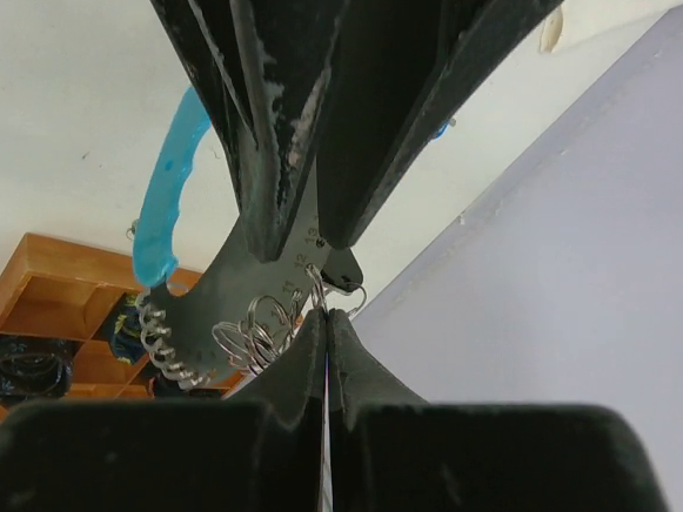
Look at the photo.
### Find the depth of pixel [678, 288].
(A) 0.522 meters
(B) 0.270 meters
(A) 0.522 meters

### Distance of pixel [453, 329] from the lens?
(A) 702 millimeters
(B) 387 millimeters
(A) 702 millimeters

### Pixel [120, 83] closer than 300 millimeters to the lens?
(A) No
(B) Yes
(A) No

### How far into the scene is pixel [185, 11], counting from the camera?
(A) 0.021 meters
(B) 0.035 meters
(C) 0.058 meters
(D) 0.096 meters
(D) 0.096 meters

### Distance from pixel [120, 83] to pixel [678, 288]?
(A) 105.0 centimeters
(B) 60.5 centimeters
(B) 60.5 centimeters

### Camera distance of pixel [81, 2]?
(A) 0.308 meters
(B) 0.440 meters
(A) 0.308 meters

